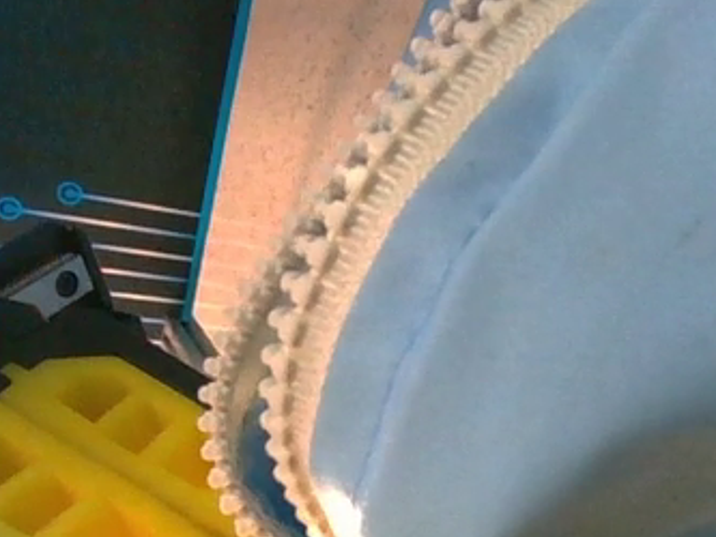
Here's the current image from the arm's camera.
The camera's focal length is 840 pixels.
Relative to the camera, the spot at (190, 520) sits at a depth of thirteen centimetres.
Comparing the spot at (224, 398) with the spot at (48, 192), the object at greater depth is the spot at (48, 192).
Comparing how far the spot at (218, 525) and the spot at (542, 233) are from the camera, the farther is the spot at (218, 525).
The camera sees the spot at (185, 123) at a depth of sixty-nine centimetres.
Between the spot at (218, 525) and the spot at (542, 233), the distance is seven centimetres.
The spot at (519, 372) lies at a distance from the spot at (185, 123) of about sixty-four centimetres.
